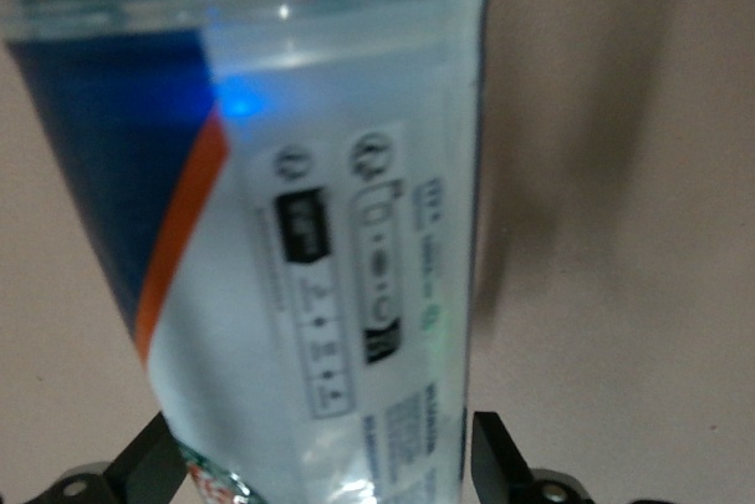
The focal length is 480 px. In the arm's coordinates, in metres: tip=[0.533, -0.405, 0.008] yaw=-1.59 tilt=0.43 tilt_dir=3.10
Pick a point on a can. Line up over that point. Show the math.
Can: pixel (259, 117)
Spot straight below the gripper: (333, 401)
Gap right in the picture ~ -0.001 m
Gap up in the picture ~ 0.120 m
Picture right, in the arm's axes = (cos(yaw), sin(yaw)) = (cos(-1.59), sin(-1.59)) = (-0.019, -1.000)
Picture up, in the arm's axes = (-sin(yaw), cos(yaw)) = (1.000, -0.019)
Move = gap right * picture right + gap up * picture up = -0.001 * (-0.019, -1.000) + 0.120 * (1.000, -0.019) = (0.120, -0.001) m
Target = tip + move = (0.533, -0.405) + (0.120, -0.001) = (0.653, -0.406) m
Distance to move = sqrt(0.120**2 + (-0.001)**2) = 0.120 m
Lined up to begin with (within 0.02 m)? 0.120 >= 0.02, so no
